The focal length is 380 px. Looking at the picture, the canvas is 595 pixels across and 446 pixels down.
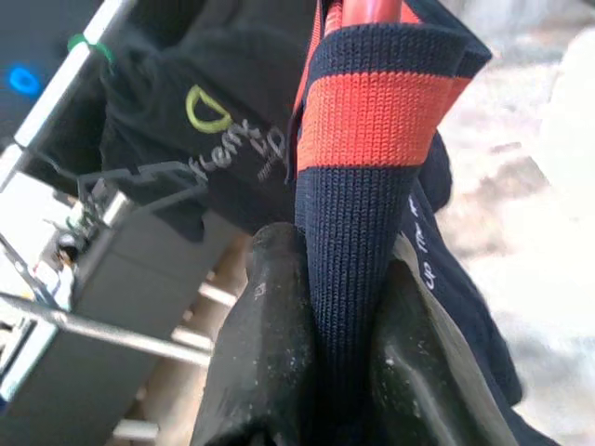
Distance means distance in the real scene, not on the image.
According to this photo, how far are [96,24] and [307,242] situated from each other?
51.5cm

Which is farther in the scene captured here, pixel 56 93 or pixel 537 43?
pixel 537 43

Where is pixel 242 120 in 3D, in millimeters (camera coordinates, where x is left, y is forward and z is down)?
(80, 491, -136)

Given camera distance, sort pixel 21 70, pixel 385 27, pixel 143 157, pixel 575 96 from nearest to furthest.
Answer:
pixel 385 27
pixel 21 70
pixel 143 157
pixel 575 96

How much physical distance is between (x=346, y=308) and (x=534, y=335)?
812 mm

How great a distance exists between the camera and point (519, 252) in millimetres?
814

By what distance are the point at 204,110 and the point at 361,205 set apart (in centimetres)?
46.9

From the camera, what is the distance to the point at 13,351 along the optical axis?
3.351 feet

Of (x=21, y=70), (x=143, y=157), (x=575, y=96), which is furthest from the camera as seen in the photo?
(x=575, y=96)

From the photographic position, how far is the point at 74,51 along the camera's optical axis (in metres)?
0.441

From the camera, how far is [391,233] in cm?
6.1

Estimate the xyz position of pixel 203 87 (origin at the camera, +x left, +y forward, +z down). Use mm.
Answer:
(123, 461, -168)

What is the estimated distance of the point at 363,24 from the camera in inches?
2.15

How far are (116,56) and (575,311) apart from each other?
85.4 cm

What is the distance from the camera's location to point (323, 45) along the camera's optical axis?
0.059 m

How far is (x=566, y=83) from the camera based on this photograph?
92.7 centimetres

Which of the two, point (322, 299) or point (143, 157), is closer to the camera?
point (322, 299)

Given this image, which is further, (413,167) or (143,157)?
(143,157)

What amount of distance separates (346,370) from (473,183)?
1014mm

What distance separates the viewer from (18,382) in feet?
3.212

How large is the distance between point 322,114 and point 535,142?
1034 mm

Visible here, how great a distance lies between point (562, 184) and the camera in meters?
0.823

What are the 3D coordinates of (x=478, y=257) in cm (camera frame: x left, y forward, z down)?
(-40.4, 86.6, 7.8)
